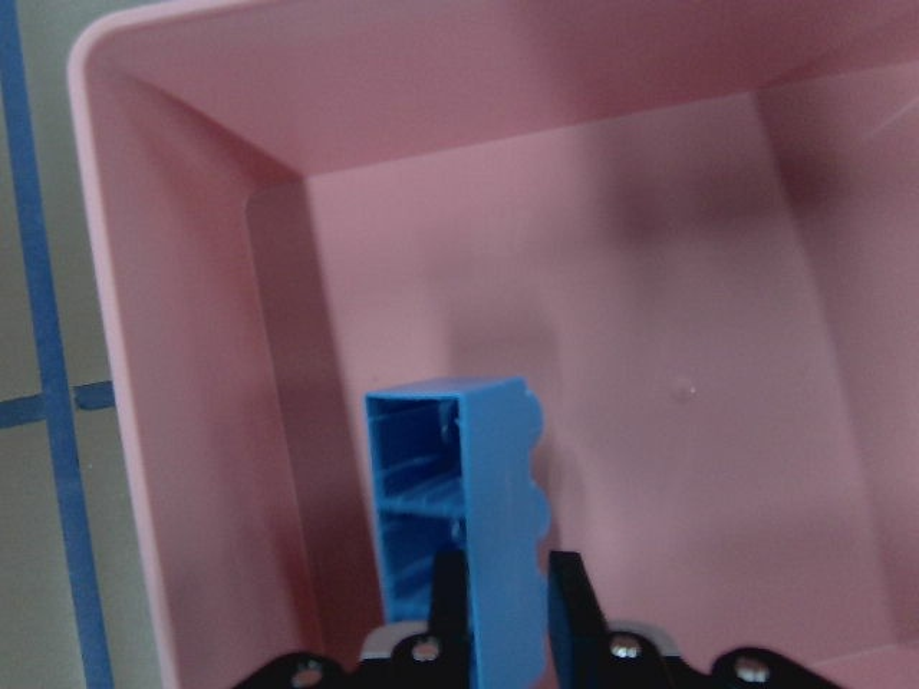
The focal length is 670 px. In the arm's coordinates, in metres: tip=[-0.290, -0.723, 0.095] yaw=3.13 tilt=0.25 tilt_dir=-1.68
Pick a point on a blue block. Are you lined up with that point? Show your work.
Blue block: pixel (467, 533)
Spot straight below the gripper: (507, 567)
Offset right in the picture ≈ -0.011 m
Offset up in the picture ≈ 0.011 m
Picture right, in the arm's axes = (cos(yaw), sin(yaw)) = (cos(3.13), sin(3.13)) = (-1.000, 0.012)
Picture up, in the arm's axes = (-sin(yaw), cos(yaw)) = (-0.012, -1.000)
Move = offset right × picture right + offset up × picture up = -0.011 × (-1.000, 0.012) + 0.011 × (-0.012, -1.000) = (0.011, -0.011) m
New position = tip + move = (-0.290, -0.723) + (0.011, -0.011) = (-0.279, -0.734) m
Distance to move = √(0.011² + (-0.011)²) = 0.016 m
Lined up (within 0.02 m)? 0.016 < 0.02, so yes
